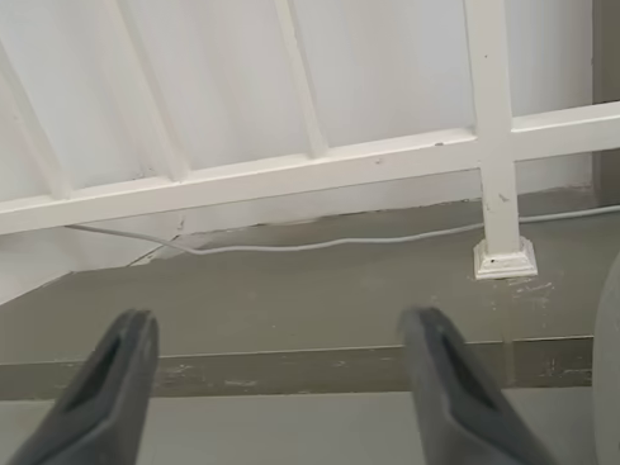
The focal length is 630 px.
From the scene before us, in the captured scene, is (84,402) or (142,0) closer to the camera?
(84,402)

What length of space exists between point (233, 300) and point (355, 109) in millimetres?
347

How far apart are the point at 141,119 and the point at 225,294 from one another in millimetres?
351

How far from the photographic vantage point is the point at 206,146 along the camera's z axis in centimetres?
103.9

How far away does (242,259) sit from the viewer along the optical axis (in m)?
0.959

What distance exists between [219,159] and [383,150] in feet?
1.280

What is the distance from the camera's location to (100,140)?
3.397 feet

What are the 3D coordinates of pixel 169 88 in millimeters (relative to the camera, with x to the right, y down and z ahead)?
(-225, -229, 993)

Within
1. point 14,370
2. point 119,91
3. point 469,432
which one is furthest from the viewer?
point 119,91

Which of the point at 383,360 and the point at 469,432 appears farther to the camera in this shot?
the point at 383,360

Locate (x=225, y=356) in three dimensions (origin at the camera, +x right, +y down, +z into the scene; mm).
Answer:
(-106, 156, 763)

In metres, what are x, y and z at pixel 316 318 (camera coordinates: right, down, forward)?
(0.007, 0.110, 0.782)

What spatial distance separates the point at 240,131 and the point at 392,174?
360 mm

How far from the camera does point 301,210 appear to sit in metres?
1.046

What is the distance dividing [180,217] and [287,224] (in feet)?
0.616

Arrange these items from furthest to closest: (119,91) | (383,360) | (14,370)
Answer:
(119,91) → (14,370) → (383,360)

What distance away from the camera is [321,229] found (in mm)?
983

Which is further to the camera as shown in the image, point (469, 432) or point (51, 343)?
point (51, 343)

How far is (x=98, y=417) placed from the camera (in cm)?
7.9

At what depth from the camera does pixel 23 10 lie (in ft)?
3.023

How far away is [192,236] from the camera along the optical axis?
1070mm

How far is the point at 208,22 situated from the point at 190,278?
38.3 cm

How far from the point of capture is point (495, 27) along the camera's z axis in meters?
0.646
